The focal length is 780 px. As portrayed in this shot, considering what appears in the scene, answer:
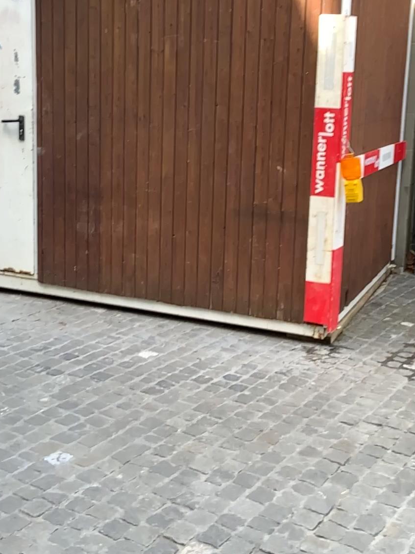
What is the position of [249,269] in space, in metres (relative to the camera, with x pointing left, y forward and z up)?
(-0.25, 4.73, 0.05)

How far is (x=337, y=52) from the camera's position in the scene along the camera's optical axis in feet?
14.4

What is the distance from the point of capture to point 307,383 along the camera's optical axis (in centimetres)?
406

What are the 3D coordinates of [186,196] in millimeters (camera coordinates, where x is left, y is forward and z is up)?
(126, 4776, 495)

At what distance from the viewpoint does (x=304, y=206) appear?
4475mm

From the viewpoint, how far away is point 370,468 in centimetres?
321

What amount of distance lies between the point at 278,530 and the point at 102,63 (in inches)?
123

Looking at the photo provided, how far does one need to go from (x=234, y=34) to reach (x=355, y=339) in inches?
76.5

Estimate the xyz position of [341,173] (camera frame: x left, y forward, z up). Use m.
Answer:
(-0.74, 4.32, 0.57)

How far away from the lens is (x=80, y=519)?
9.23 feet

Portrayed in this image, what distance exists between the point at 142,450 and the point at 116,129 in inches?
89.4

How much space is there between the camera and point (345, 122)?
4473 millimetres

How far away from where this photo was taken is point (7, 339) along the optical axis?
454cm

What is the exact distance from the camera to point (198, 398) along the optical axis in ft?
12.6

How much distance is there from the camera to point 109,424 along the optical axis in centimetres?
354
